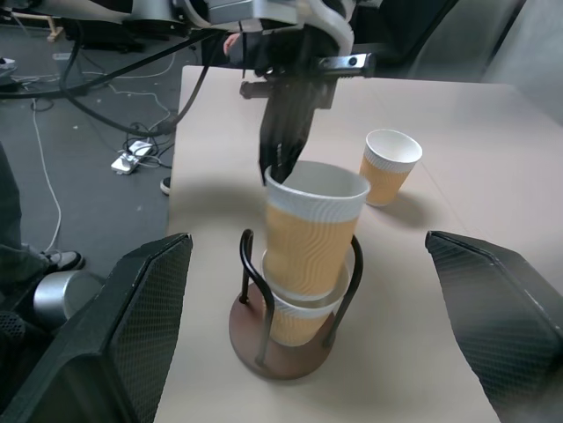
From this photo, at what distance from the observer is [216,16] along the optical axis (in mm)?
217

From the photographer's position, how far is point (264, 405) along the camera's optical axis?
0.28 meters

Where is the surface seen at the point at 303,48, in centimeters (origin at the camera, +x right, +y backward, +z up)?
(1.8, -22.5, 10.6)

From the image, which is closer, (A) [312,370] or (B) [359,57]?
(B) [359,57]

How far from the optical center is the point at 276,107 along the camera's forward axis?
0.24 metres

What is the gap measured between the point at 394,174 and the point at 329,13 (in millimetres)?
256

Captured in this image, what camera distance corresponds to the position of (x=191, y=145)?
1.725 feet

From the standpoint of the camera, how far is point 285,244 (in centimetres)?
23.3

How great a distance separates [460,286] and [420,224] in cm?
40.5

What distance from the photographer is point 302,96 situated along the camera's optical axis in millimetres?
235

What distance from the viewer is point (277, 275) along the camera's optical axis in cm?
25.0

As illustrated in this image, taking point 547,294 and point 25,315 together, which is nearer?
point 547,294

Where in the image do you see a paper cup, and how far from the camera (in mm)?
(313, 231), 219 mm

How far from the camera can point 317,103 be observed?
0.24 metres

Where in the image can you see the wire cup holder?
[281, 363]

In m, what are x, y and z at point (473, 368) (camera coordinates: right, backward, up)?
(0.046, -0.080, -0.037)

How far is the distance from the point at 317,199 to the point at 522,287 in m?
0.14

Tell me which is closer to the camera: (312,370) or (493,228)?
(312,370)

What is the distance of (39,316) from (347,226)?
1.235ft
